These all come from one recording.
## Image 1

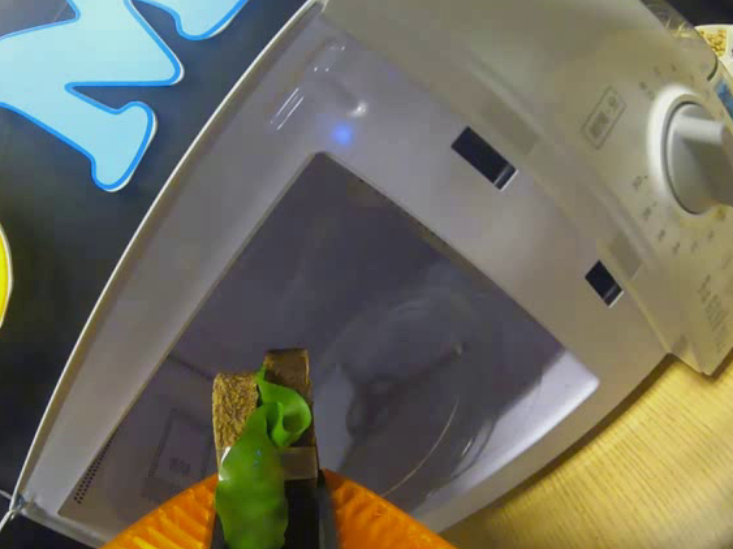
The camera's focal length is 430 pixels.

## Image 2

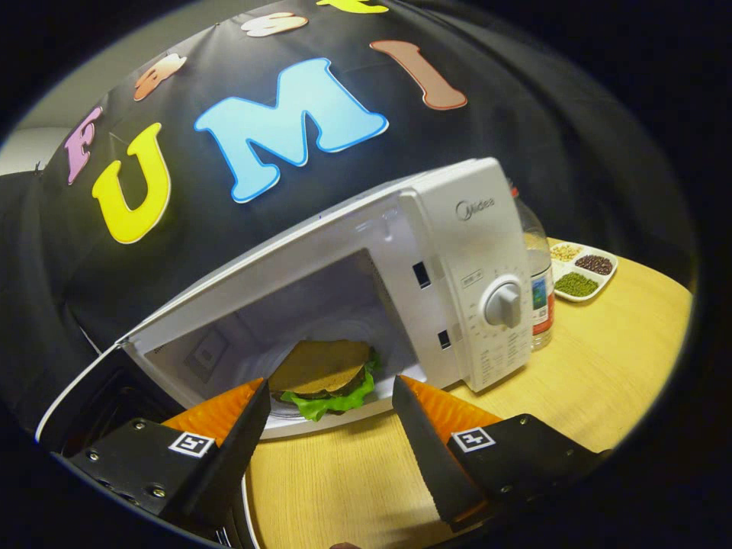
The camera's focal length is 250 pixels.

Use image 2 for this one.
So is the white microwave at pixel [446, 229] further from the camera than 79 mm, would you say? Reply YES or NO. YES
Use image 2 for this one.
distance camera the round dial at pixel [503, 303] Seen from the camera, the round dial at pixel [503, 303] lies at a depth of 158 mm.
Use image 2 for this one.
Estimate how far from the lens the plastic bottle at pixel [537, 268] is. The plastic bottle at pixel [537, 268] is at a depth of 185 mm.
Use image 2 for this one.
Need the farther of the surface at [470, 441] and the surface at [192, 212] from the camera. Checking the surface at [470, 441] against the surface at [192, 212], the farther from the camera turns out to be the surface at [192, 212].
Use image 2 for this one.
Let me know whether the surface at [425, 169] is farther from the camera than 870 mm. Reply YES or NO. NO
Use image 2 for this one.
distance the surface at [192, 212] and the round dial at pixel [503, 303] The Euclidean distance from the surface at [192, 212] to the round dial at pixel [503, 303] measures 564 mm.
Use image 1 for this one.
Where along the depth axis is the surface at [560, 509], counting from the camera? The distance from the camera to the surface at [560, 509] is 167 mm.
